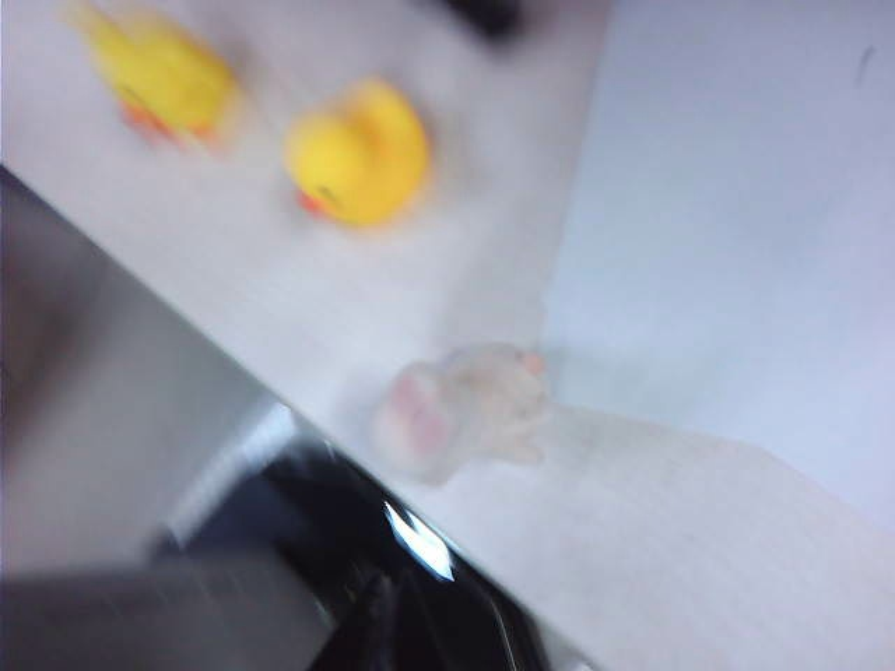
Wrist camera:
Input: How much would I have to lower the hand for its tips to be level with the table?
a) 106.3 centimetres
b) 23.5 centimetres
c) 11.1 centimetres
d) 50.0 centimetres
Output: c) 11.1 centimetres
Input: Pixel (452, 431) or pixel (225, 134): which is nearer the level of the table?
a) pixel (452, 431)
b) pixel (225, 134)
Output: b) pixel (225, 134)
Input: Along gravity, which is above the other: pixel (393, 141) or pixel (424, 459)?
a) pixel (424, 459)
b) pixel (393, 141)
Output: a) pixel (424, 459)
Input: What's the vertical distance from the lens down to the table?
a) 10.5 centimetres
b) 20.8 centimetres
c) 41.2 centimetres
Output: b) 20.8 centimetres
